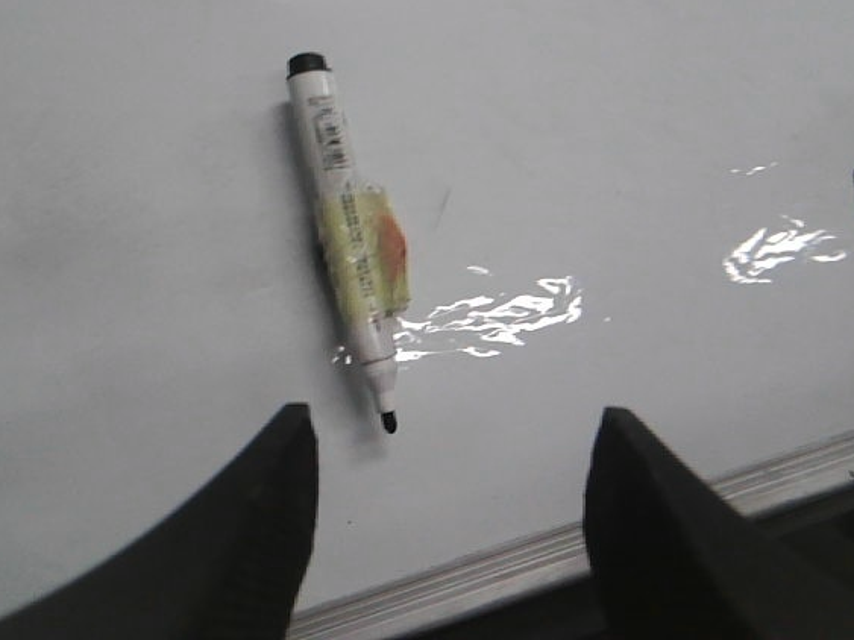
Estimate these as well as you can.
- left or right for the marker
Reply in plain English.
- Easy: left.
